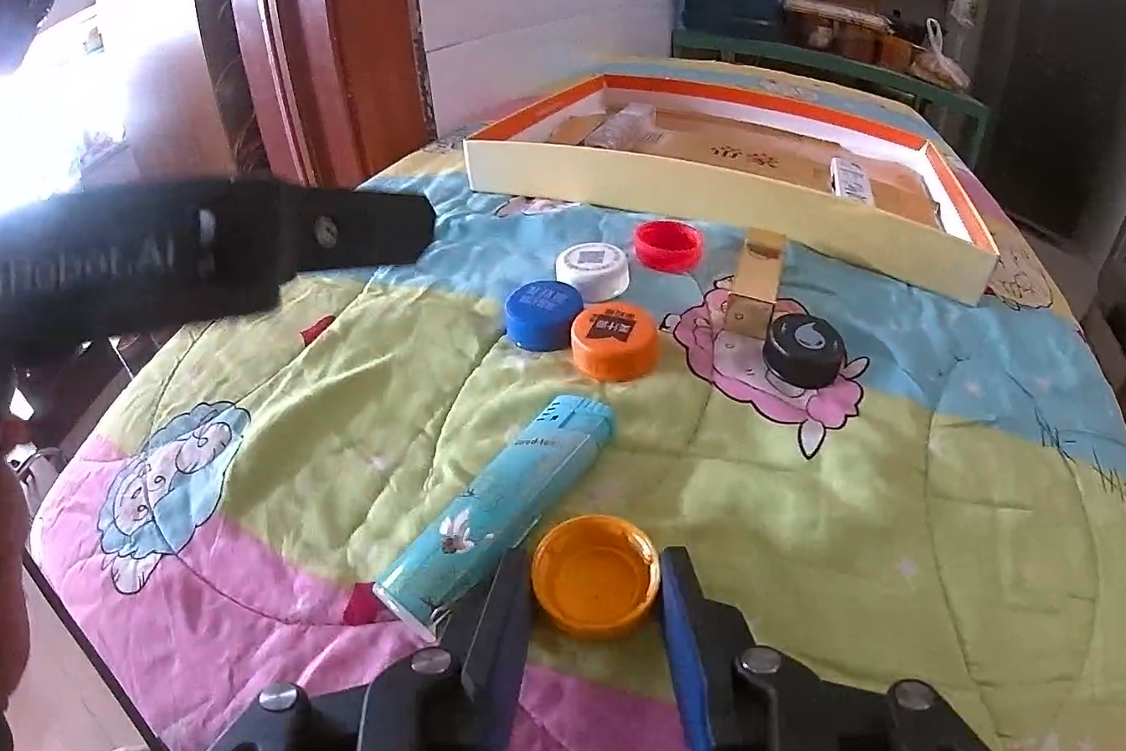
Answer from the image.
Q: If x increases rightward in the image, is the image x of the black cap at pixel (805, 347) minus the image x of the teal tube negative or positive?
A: Positive
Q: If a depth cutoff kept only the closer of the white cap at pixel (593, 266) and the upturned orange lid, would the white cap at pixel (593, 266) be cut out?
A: Yes
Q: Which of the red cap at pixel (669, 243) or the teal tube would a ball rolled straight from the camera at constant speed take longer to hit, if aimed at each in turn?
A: The red cap
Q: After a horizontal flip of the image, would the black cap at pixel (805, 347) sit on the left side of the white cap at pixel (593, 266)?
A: Yes
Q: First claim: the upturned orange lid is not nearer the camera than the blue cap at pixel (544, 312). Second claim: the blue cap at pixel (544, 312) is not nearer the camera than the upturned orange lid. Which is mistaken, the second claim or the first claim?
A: The first claim
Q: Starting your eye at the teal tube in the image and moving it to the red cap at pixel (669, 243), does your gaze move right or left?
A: Right
